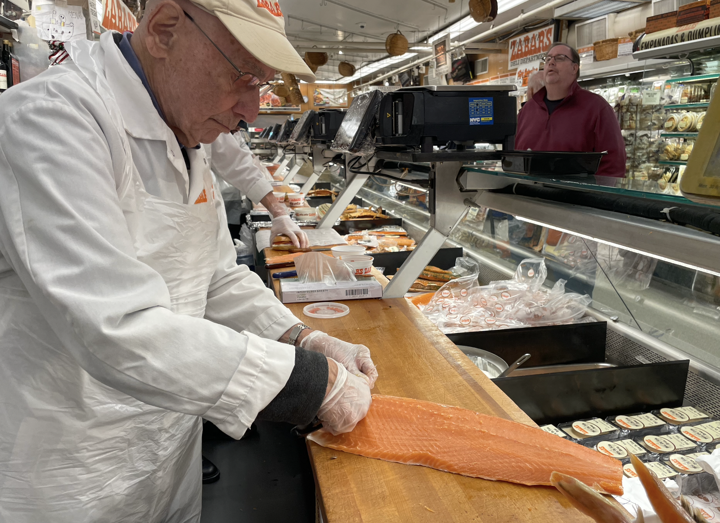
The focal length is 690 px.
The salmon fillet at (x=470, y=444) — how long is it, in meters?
Roughly 0.439 meters.
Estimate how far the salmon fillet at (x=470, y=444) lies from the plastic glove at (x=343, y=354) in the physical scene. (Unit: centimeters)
Roughly 26.8 centimeters.
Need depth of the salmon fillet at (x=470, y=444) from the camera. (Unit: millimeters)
Roughly 972 millimeters.
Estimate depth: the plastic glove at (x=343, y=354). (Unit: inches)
Roughly 44.9 inches.
